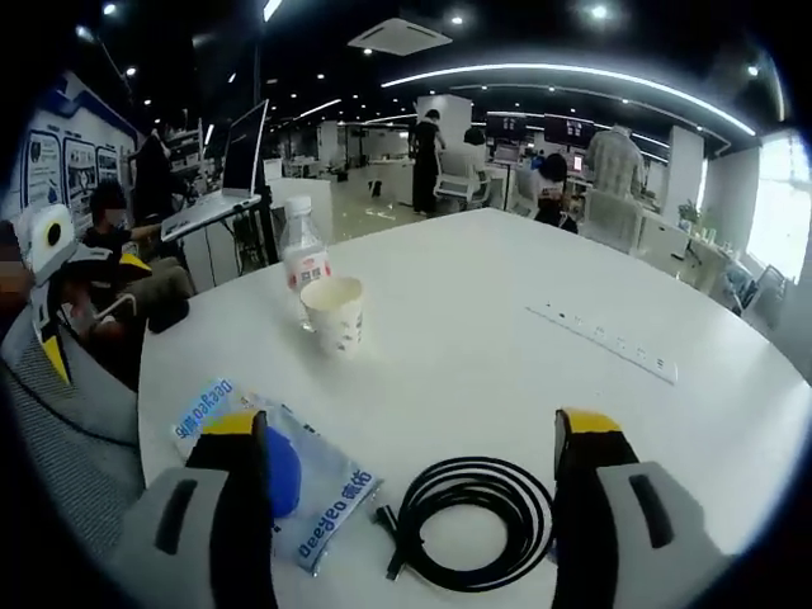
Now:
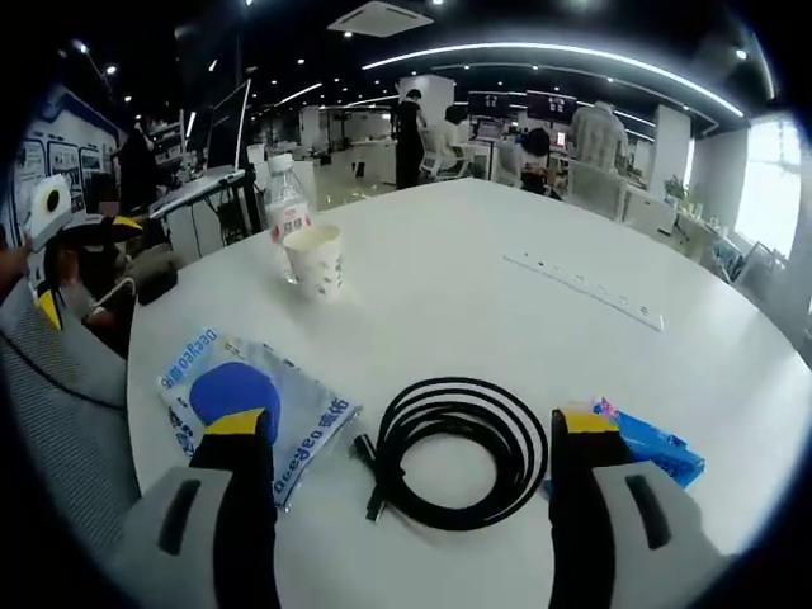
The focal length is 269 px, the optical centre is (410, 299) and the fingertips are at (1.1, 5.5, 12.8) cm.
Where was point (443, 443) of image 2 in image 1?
[459, 513]
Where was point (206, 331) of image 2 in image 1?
[221, 382]
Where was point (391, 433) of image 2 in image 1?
[412, 506]
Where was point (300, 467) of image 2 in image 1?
[325, 537]
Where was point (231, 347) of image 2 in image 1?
[247, 402]
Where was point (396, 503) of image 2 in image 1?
[414, 565]
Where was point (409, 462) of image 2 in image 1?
[427, 530]
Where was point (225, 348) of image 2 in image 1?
[241, 402]
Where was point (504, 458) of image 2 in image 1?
[515, 524]
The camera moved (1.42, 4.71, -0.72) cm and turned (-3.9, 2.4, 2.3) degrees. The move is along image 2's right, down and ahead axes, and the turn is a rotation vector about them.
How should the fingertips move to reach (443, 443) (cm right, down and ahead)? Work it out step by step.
Match in image 1: (459, 513)
Lens distortion: too large to triangulate
Depth ≈ 17.7 cm
Right of the camera ≈ 2.4 cm
Down from the camera ≈ 10.6 cm
From the fingertips = (right, down, depth) − fingertips = (2.4, 10.6, 17.7) − (1.1, 5.5, 12.8) = (1.3, 5.1, 4.9) cm
Is that point where the fingertips would close? no
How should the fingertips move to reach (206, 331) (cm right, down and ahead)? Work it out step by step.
Match in image 1: (221, 382)
Lens distortion: too large to triangulate
Depth ≈ 23.7 cm
Right of the camera ≈ -23.1 cm
Down from the camera ≈ 3.6 cm
From the fingertips = (right, down, depth) − fingertips = (-23.1, 3.6, 23.7) − (1.1, 5.5, 12.8) = (-24.2, -1.9, 10.9) cm
Is that point where the fingertips would close? no
